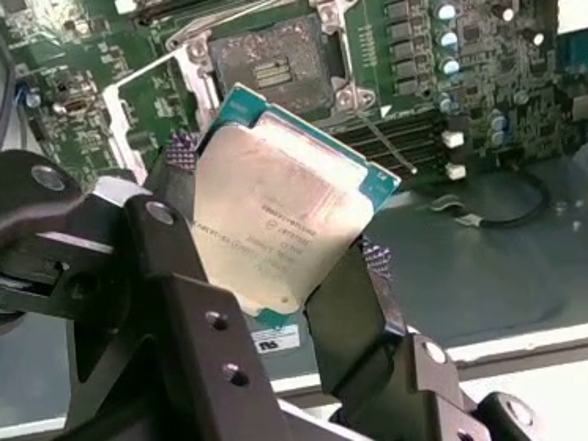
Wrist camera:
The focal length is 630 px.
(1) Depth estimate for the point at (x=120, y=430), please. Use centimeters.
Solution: 6.8 centimeters
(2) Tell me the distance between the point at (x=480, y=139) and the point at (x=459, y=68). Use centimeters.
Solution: 4.5 centimeters
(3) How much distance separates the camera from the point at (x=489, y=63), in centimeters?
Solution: 35.5 centimeters
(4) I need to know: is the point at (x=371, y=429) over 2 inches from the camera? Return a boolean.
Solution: True
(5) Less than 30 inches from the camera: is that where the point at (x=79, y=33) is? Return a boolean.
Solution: True
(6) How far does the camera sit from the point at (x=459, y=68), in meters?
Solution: 0.354 meters
